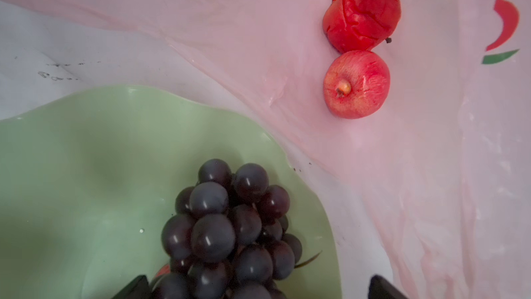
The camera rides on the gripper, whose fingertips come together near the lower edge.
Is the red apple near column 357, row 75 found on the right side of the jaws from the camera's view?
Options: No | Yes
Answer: Yes
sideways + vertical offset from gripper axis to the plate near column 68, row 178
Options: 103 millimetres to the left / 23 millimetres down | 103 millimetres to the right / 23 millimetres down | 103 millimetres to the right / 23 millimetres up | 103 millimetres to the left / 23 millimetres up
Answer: 103 millimetres to the left / 23 millimetres up
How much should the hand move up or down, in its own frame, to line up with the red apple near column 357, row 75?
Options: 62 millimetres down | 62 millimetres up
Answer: 62 millimetres up
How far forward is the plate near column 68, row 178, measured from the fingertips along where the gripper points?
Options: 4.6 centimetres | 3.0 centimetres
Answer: 4.6 centimetres
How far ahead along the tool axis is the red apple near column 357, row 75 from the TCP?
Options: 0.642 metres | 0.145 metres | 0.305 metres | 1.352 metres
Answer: 0.145 metres
